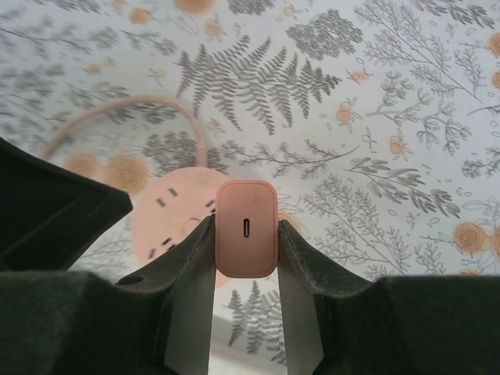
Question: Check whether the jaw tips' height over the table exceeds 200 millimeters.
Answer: No.

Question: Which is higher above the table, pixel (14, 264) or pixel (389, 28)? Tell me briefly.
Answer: It's pixel (14, 264).

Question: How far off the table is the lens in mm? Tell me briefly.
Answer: It's 277 millimeters up.

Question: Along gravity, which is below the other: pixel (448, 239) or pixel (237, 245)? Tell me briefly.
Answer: It's pixel (448, 239).

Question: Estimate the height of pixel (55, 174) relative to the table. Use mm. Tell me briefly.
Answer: It's 134 millimeters up.

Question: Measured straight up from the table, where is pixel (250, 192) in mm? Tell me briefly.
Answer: It's 144 millimeters up.

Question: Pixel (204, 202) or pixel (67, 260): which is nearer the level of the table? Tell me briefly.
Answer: It's pixel (204, 202).

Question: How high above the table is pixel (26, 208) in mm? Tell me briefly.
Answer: Its height is 141 millimeters.

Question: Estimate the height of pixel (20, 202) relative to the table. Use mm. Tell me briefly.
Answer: Its height is 144 millimeters.

